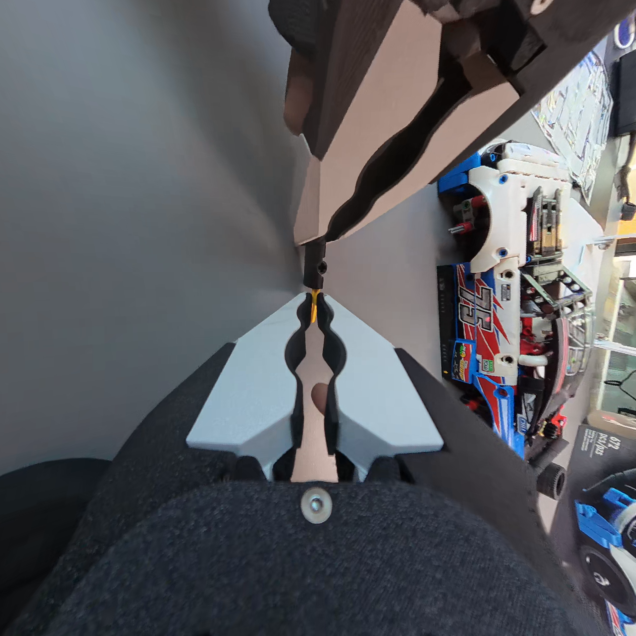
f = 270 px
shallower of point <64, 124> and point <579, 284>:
point <64, 124>
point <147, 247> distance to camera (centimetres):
11.8
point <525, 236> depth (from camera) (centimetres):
19.2
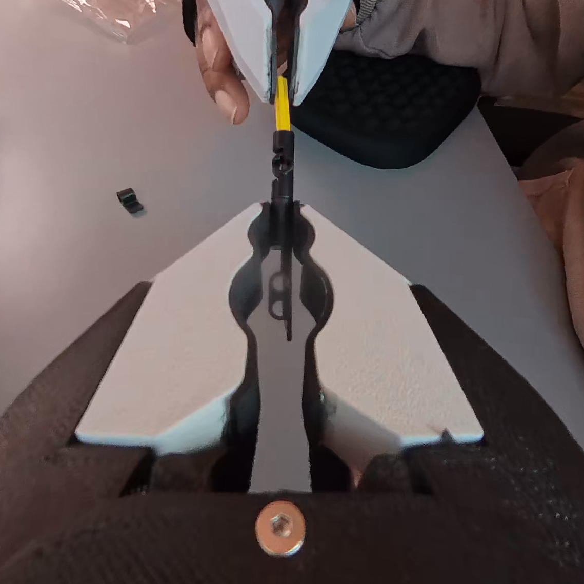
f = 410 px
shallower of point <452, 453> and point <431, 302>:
point <452, 453>
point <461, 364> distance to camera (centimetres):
7.9
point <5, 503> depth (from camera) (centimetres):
5.9
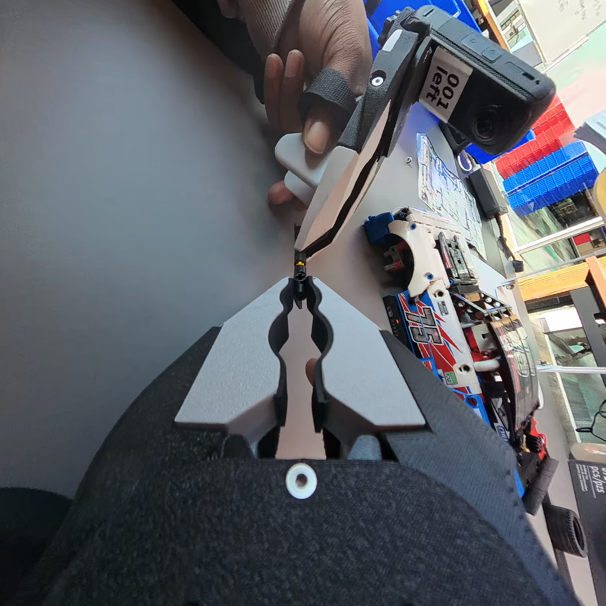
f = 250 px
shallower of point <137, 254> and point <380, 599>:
point <380, 599>
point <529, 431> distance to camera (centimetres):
22.1
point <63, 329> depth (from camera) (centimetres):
10.8
